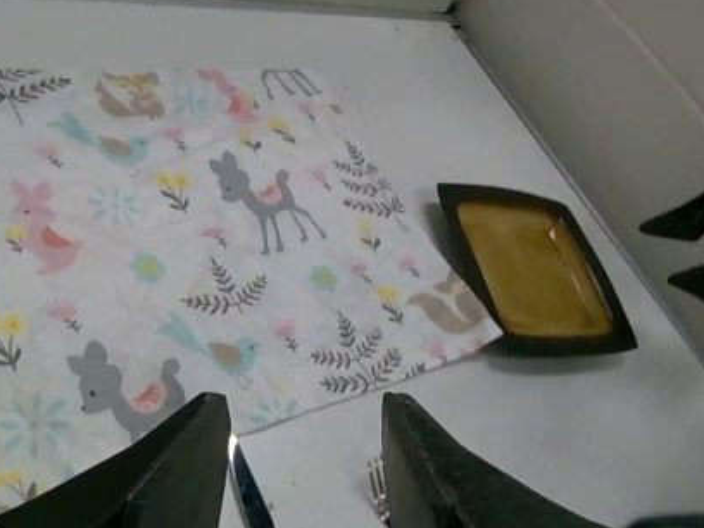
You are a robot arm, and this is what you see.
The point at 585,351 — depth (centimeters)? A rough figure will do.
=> 65 centimeters
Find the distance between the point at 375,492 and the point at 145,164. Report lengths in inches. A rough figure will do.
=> 12 inches
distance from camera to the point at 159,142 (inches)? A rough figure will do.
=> 22 inches
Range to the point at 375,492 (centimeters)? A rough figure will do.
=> 47 centimeters
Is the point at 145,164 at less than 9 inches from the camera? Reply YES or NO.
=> NO
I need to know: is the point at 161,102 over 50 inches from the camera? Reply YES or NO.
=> NO
